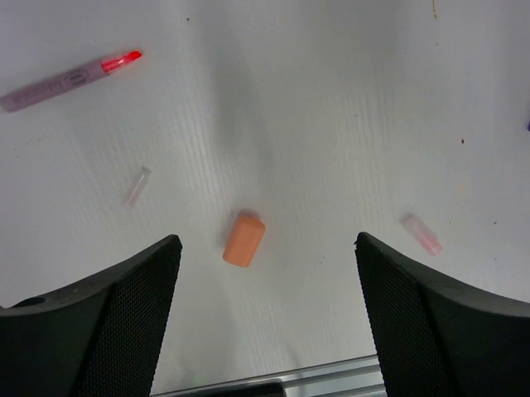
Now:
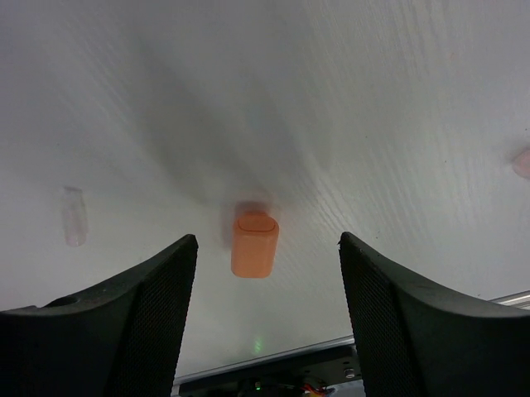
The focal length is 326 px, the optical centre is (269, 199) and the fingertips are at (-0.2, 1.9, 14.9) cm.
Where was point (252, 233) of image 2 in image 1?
[247, 223]
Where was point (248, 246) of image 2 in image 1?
[243, 233]
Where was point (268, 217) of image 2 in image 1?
[259, 221]
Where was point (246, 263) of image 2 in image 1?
[236, 248]
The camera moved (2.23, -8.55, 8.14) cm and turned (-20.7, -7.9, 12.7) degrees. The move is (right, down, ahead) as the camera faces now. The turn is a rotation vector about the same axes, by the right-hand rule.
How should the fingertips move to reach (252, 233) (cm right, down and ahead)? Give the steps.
In image 1: (247, 223)
Lens distortion: small
Corrected for the turn = (247, 223) rotated by (20.7, 7.9, -12.7) degrees = (285, 103)
Parallax in y = 103 − 233 = -130 px
Pixels from centre = 103 − 199 = -96 px
Depth = (focal length × move down − pixels from centre × move ahead) ÷ parallax = (326 × (-8.55) − (-96) × 8.14) ÷ (-130) = (-2787.3 − (-781.44)) ÷ (-130) = -2005.86 ÷ (-130) = 15.4 cm
Right of the camera = (x − centre x) × depth ÷ focal length = (252 − 269) × 15.4 ÷ 326 = -0.8 cm
Down from the camera = (y − centre y) × depth ÷ focal length = (233 − 199) × 15.4 ÷ 326 = 1.6 cm
From the fingertips = (right, down, depth) − fingertips = (-0.8, 1.6, 15.4) − (-0.2, 1.9, 14.9) = (-0.6, -0.3, 0.5) cm
If I closed now, would that point be between the fingertips? maybe
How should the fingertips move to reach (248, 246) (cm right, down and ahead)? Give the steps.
In image 1: (243, 233)
Lens distortion: small
Corrected for the turn = (243, 233) rotated by (20.7, 7.9, -12.7) degrees = (283, 114)
Parallax in y = 114 − 246 = -132 px
Pixels from centre = 114 − 199 = -85 px
Depth = (focal length × move down − pixels from centre × move ahead) ÷ parallax = (326 × (-8.55) − (-85) × 8.14) ÷ (-132) = (-2787.3 − (-691.9)) ÷ (-132) = -2095.4 ÷ (-132) = 15.9 cm
Right of the camera = (x − centre x) × depth ÷ focal length = (248 − 269) × 15.9 ÷ 326 = -1.0 cm
Down from the camera = (y − centre y) × depth ÷ focal length = (246 − 199) × 15.9 ÷ 326 = 2.3 cm
From the fingertips = (right, down, depth) − fingertips = (-1.0, 2.3, 15.9) − (-0.2, 1.9, 14.9) = (-0.8, 0.4, 1.0) cm
If I closed now, would that point be between the fingertips? maybe
